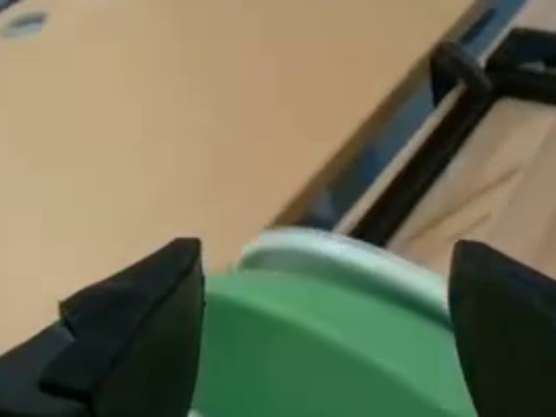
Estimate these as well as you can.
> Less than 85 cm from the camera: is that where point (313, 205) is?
Yes.
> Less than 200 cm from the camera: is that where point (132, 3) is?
Yes.
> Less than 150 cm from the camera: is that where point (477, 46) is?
Yes.
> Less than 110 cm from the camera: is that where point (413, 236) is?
Yes.
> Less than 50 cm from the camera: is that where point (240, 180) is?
No.
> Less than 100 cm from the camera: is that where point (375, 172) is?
Yes.
